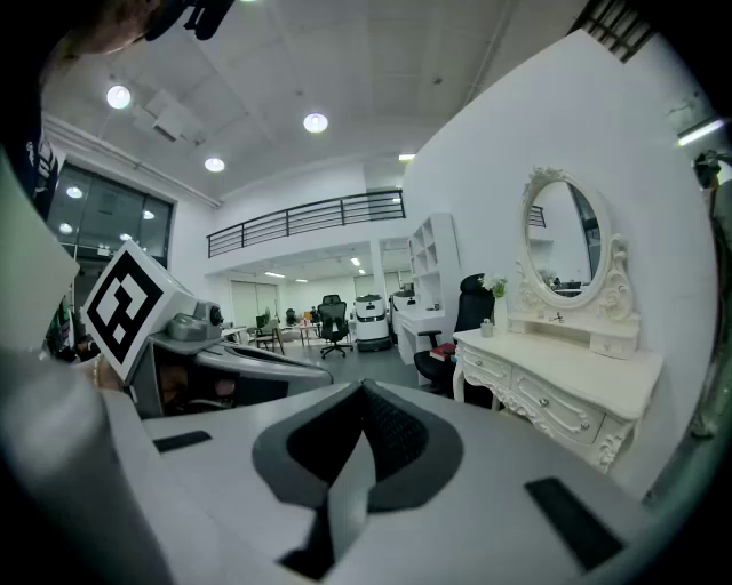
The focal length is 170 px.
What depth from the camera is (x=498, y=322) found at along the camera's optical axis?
0.819 meters

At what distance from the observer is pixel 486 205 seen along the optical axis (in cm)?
110.2

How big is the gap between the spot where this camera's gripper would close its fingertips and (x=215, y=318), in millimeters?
130

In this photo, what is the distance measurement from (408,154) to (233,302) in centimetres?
741.8

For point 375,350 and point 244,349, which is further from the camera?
point 375,350

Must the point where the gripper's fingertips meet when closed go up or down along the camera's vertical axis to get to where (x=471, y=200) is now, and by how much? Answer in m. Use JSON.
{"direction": "up", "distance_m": 0.923}

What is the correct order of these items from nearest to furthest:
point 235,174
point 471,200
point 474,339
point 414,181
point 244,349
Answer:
point 244,349 < point 474,339 < point 471,200 < point 414,181 < point 235,174

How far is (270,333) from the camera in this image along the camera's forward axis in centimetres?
330.3

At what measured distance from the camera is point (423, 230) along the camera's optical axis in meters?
2.002

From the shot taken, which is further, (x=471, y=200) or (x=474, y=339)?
(x=471, y=200)

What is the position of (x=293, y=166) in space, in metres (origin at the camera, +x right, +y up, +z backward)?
(-2.021, 3.689, -3.955)

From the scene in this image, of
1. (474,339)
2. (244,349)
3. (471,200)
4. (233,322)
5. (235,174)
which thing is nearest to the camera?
(244,349)

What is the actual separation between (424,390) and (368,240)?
10.810 ft

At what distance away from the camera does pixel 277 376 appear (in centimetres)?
10.1

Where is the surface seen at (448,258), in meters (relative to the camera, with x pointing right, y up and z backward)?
(0.896, 0.418, -1.731)

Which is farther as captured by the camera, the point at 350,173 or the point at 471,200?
the point at 350,173

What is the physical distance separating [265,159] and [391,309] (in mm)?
5180

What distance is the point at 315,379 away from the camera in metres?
0.119

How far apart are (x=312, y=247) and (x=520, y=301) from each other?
160.79 inches

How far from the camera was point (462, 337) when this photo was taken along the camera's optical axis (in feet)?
3.007

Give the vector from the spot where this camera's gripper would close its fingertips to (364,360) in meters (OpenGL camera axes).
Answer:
(-0.014, -0.989, -2.659)

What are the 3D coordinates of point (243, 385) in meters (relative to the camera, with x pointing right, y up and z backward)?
(-0.078, -0.056, -0.090)

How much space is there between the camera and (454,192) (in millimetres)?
1542

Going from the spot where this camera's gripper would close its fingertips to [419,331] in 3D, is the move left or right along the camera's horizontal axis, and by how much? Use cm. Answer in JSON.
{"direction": "right", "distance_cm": 56.7}

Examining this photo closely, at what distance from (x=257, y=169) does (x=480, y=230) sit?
5.751 m

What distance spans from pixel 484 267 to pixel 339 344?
296.1 centimetres

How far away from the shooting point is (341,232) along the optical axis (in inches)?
156.99
